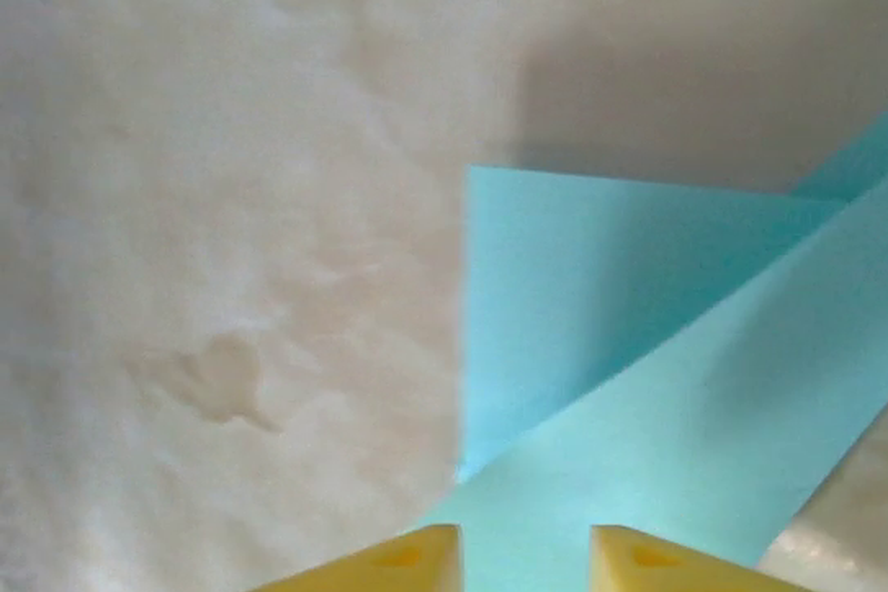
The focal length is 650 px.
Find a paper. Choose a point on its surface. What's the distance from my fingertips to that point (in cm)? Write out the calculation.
Where the fingertips would meet: at (527, 557), depth ≈ 9.3 cm
Paper: at (699, 450), depth ≈ 9.9 cm
Forward = object depth − fingertip depth = 9.9 − 9.3 = 0.6 cm
Right of the fingertips ≈ 2.6 cm
Down from the fingertips ≈ -1.4 cm
Straight-line distance = √(forward² + right² + down²) = √(0.6² + 2.6² + (-1.4)²) = 3.0 cm
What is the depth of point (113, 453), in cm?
23.2
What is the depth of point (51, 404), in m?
0.253
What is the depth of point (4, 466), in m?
0.302
